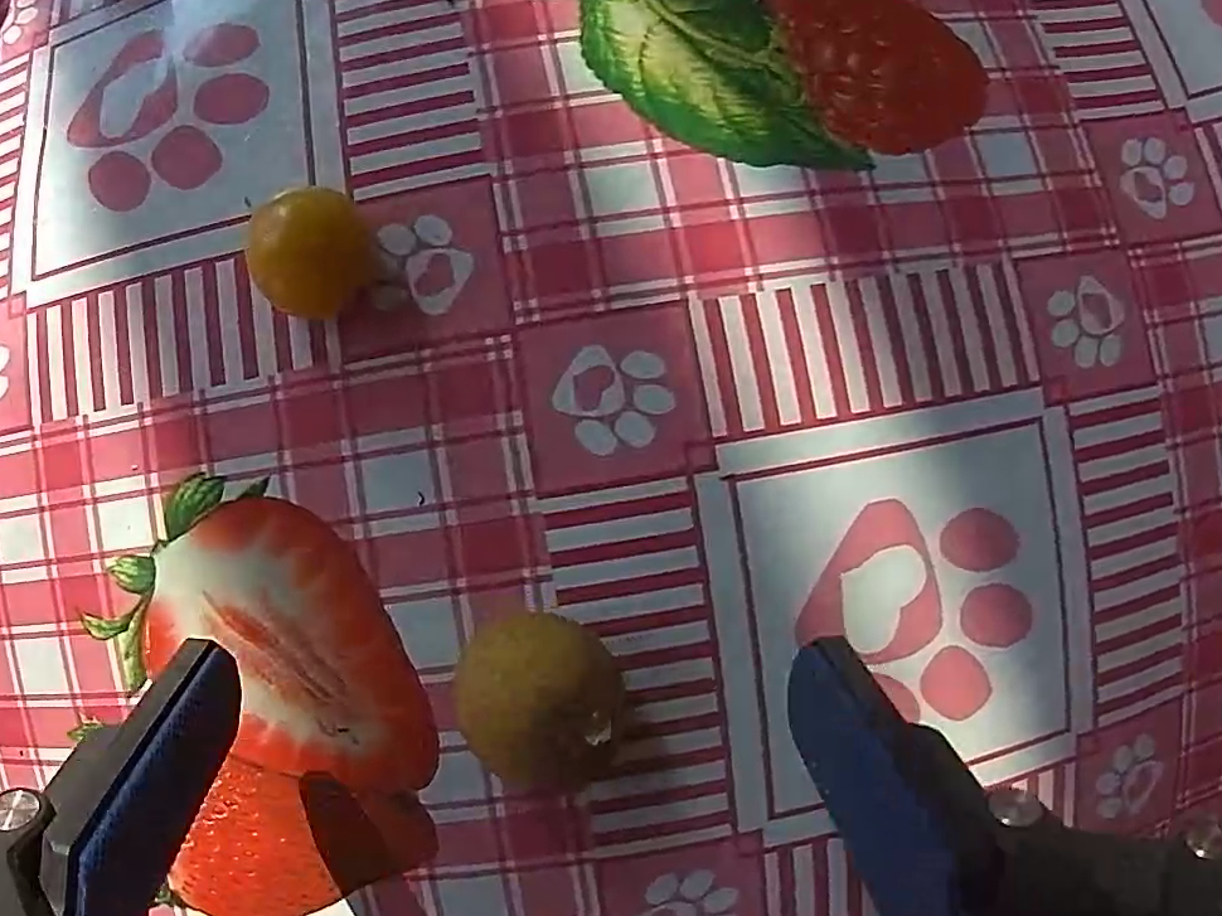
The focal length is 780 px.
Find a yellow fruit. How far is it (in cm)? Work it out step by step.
Location: (310, 248)
Endpoints: (257, 287), (362, 217)
Span in the image = sqrt((362 - 257)**2 + (287 - 217)**2) = 126 px
Actual span ~ 2.0 cm
Distance from the camera = focal length * actual span / span in the image = 780 * 2.0 / 126 = 12.4 cm
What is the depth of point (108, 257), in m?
0.14
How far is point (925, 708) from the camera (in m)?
0.12
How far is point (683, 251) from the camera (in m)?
0.13
